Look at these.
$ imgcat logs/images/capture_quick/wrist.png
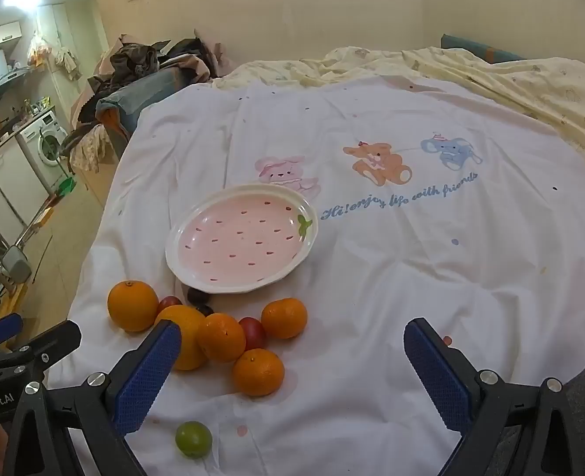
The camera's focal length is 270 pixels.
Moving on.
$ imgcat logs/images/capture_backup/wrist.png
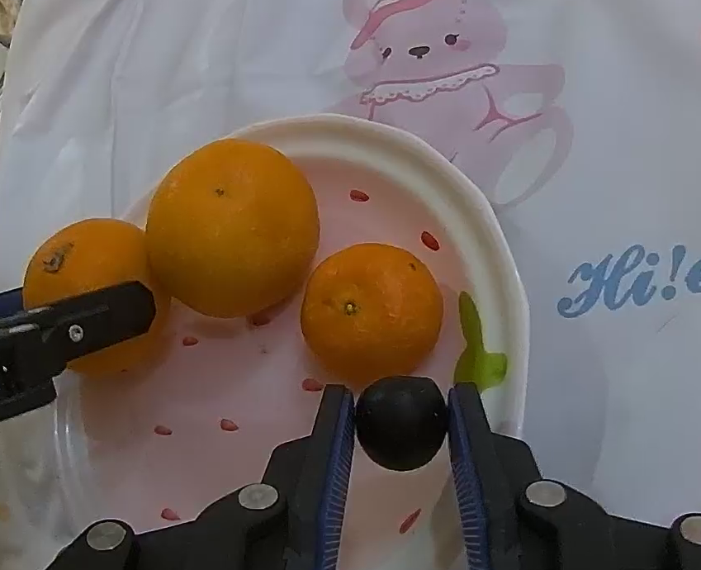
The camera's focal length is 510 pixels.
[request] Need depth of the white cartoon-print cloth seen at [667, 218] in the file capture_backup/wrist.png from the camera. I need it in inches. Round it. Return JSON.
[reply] {"estimate_in": 5}
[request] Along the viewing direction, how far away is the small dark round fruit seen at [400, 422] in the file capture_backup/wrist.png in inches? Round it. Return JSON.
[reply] {"estimate_in": 4}
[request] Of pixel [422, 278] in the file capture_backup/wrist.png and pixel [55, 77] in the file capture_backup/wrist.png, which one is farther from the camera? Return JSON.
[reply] {"estimate": "pixel [55, 77] in the file capture_backup/wrist.png"}
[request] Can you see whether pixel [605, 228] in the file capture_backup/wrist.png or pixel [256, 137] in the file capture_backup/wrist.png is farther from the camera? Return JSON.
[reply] {"estimate": "pixel [256, 137] in the file capture_backup/wrist.png"}
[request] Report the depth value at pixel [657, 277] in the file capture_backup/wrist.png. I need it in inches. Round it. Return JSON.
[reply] {"estimate_in": 5}
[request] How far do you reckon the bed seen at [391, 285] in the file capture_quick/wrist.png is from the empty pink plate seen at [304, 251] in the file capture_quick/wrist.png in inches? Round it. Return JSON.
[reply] {"estimate_in": 4}
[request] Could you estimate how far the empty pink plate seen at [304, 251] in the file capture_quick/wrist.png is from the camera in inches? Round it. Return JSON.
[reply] {"estimate_in": 12}
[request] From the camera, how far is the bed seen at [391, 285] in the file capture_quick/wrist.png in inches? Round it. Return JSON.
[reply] {"estimate_in": 11}
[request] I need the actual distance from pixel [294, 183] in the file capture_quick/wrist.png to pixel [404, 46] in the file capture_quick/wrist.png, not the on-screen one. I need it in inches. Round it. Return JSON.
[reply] {"estimate_in": 67}
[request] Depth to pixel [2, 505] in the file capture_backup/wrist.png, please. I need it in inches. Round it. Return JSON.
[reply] {"estimate_in": 8}
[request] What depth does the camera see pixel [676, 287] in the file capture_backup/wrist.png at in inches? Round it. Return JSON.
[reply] {"estimate_in": 5}
